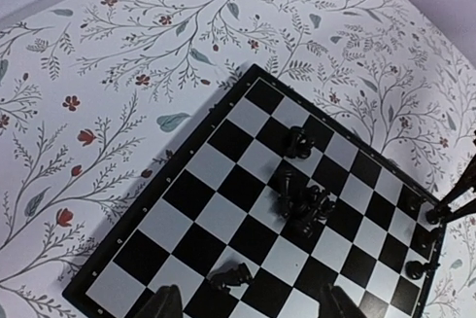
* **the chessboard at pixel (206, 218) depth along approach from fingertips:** 138 millimetres
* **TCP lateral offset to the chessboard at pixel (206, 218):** left 35 millimetres
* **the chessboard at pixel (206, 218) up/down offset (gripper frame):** down 82 millimetres
